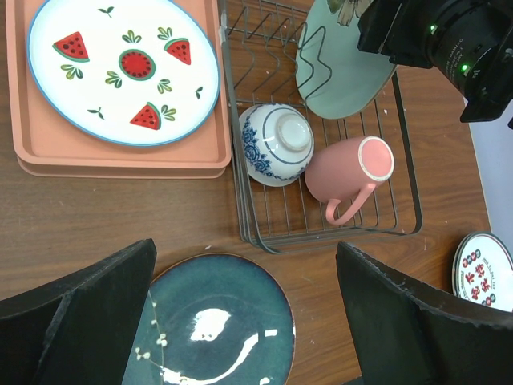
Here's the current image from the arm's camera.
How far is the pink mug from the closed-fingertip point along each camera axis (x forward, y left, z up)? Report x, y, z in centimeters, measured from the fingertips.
(23.3, -12.1, 5.9)
